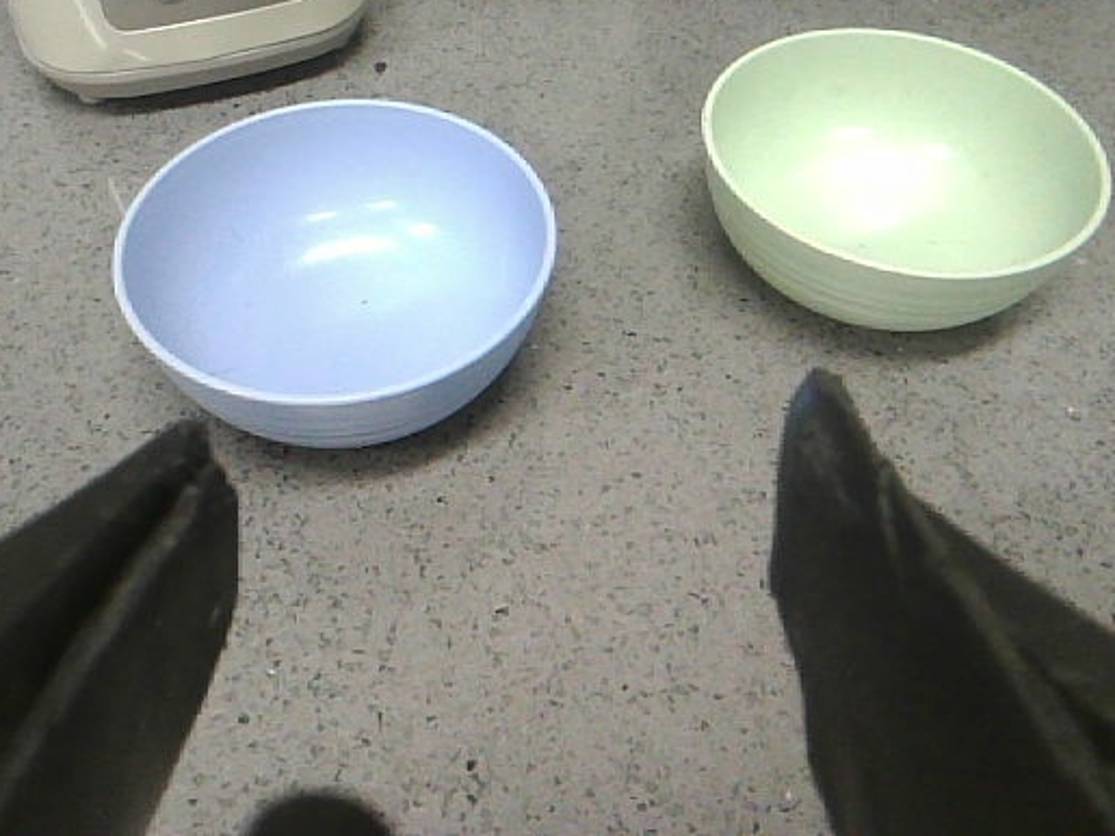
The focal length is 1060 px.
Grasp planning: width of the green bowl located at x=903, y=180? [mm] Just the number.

126

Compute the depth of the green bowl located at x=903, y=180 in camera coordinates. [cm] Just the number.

41.6

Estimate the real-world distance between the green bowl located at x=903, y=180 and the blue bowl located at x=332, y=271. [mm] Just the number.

223

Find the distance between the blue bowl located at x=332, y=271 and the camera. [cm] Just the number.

38.1

